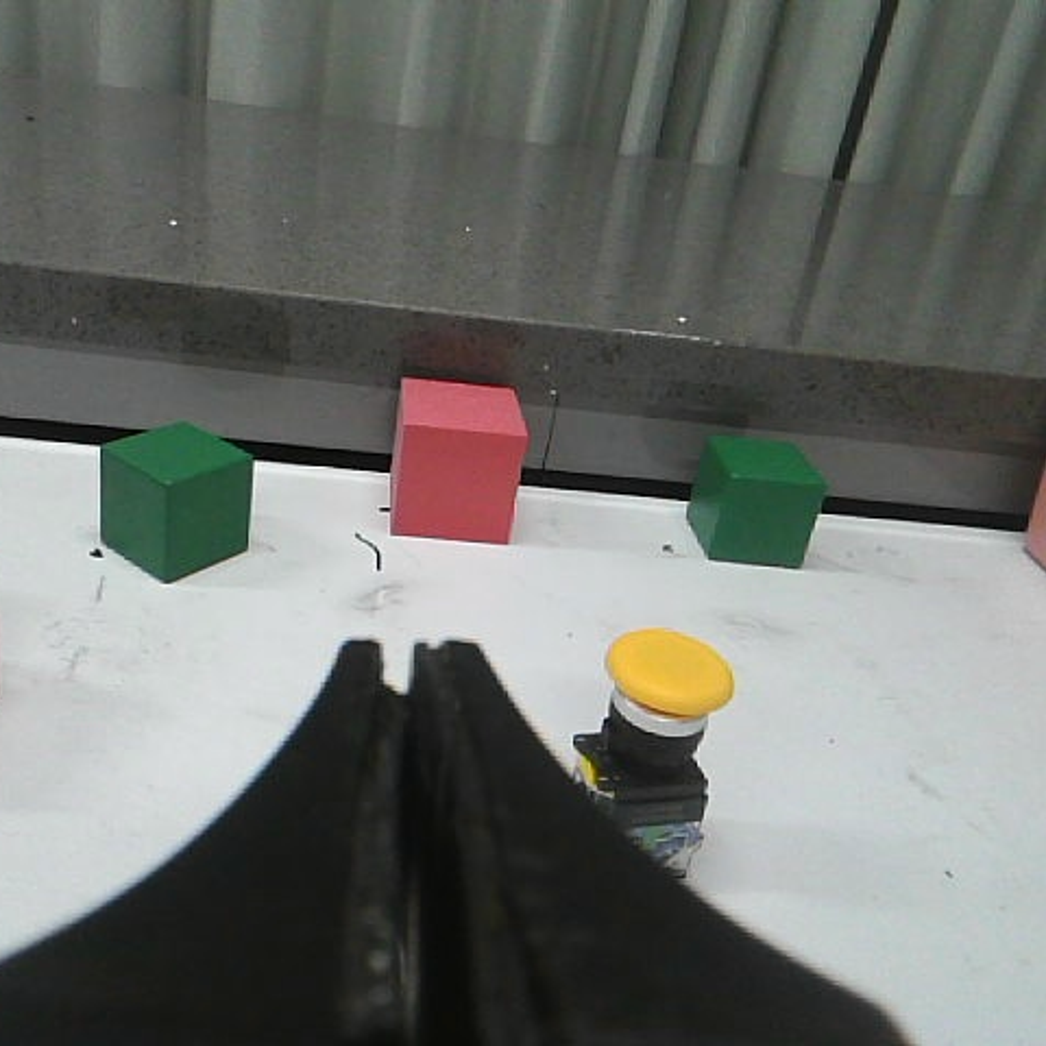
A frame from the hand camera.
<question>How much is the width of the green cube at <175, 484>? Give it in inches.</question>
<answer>2.5 inches</answer>
